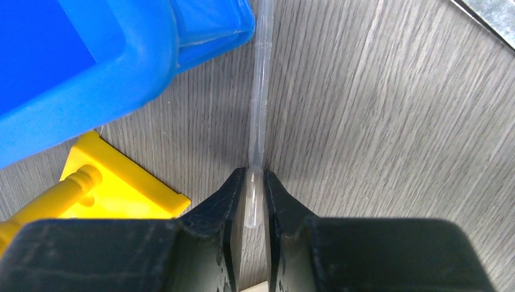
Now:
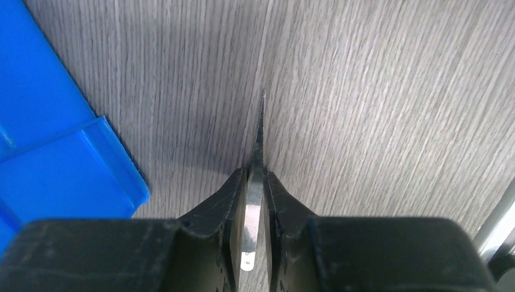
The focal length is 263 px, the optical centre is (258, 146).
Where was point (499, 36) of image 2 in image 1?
out of view
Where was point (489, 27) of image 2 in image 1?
out of view
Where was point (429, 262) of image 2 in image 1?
on the gripper
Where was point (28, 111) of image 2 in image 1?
out of view
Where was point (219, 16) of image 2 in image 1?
out of view
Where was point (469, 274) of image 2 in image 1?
on the gripper
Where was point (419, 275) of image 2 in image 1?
on the gripper
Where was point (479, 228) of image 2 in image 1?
out of view
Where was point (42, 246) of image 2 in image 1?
on the gripper
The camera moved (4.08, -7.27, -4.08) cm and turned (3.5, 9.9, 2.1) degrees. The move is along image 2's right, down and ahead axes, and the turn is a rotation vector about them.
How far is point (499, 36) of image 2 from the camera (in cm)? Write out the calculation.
Same point in image 1: out of view, so can't triangulate
Estimated depth ≈ 12.0 cm
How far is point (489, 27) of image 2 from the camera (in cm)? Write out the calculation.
Same point in image 1: out of view, so can't triangulate
Estimated depth ≈ 11.9 cm
